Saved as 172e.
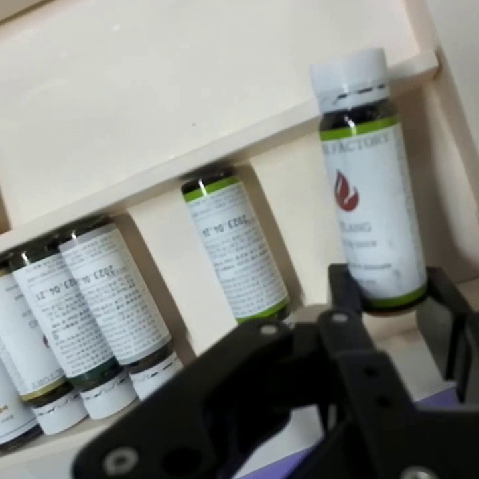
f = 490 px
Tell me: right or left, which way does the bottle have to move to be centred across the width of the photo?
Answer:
Left.
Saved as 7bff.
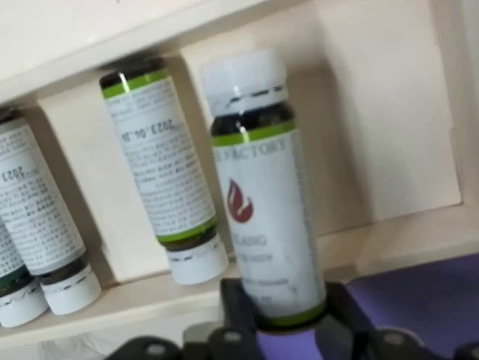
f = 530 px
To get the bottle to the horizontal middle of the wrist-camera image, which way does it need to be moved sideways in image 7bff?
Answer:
Right.
